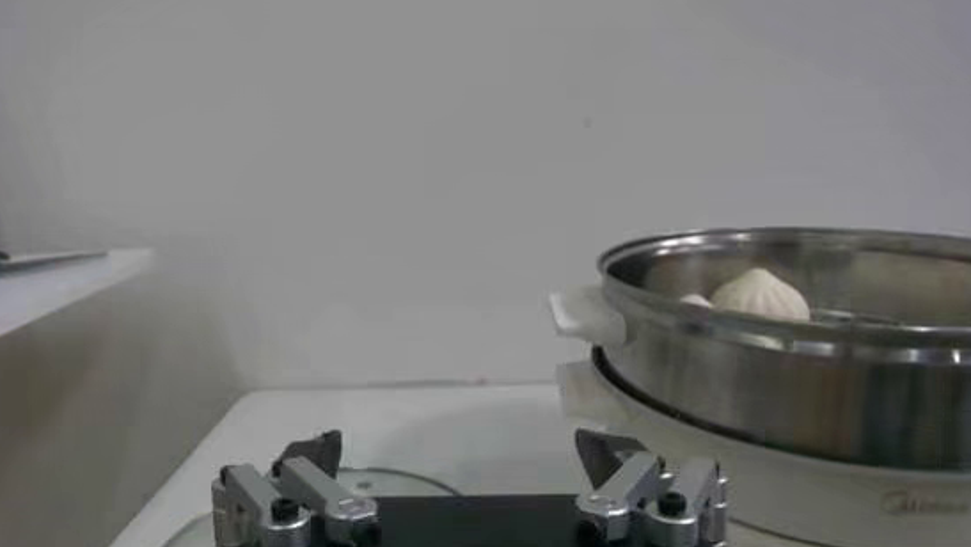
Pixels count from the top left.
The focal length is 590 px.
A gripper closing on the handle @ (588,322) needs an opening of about 4.7 cm.
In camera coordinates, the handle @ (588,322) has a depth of 38.9 cm.
